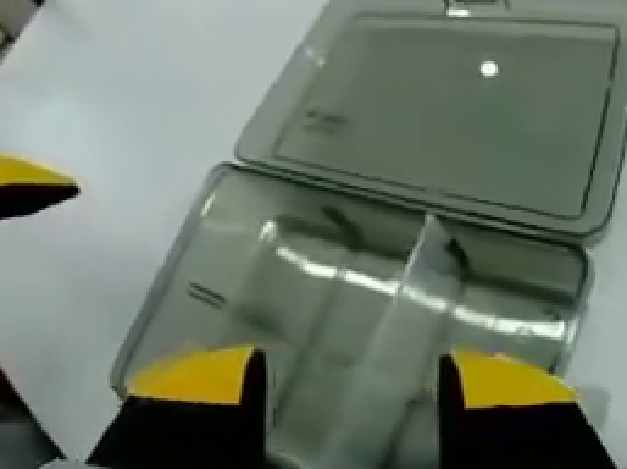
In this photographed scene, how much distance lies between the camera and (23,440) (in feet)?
0.918

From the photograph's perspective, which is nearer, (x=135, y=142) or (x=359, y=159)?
(x=359, y=159)

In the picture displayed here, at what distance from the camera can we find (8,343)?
0.343 metres

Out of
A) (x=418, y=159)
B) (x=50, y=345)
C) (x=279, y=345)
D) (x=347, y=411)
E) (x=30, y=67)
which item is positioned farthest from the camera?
(x=30, y=67)

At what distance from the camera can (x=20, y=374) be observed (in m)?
0.321

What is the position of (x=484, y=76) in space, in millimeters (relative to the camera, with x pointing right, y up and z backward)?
(72, 65, -201)

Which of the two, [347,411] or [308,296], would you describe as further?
[308,296]

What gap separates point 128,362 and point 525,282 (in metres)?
0.163

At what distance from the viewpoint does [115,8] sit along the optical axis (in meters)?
0.487

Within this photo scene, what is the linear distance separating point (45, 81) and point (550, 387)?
574mm

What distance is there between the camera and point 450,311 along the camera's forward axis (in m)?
0.195

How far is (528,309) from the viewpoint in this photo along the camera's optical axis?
0.588 feet

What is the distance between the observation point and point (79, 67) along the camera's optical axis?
468 mm

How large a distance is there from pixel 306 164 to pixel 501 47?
0.326 feet

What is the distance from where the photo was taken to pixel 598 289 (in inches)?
6.65

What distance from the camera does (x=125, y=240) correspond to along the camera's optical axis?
31.5 cm

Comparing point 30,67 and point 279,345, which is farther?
point 30,67

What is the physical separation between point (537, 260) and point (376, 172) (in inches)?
2.98

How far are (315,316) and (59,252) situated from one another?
0.225m

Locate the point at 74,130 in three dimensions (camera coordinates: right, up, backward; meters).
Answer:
(-0.211, 0.082, -0.414)

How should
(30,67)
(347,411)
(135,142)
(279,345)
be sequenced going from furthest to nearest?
(30,67), (135,142), (279,345), (347,411)

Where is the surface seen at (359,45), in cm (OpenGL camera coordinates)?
(2.2, 9.3, -24.2)

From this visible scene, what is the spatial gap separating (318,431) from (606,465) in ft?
0.482
